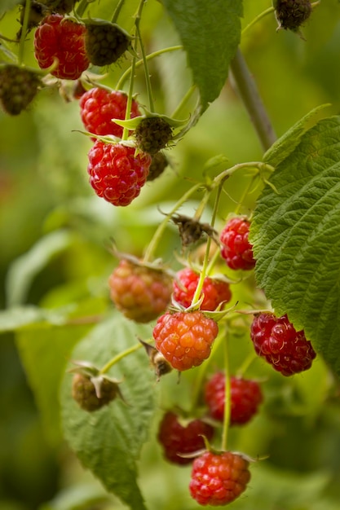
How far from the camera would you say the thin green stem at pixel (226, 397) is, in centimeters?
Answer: About 36.8 centimeters.
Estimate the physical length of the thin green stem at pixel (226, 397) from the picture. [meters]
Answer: About 0.036 meters, I think.
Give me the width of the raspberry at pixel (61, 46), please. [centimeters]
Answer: Somewhere near 1.9 centimeters.
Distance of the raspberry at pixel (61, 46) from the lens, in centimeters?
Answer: 32.3 centimeters or so.
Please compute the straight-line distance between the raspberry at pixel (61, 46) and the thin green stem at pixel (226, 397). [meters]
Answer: Roughly 0.119 meters.
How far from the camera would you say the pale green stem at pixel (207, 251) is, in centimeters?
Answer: Somewhere near 33.1 centimeters.
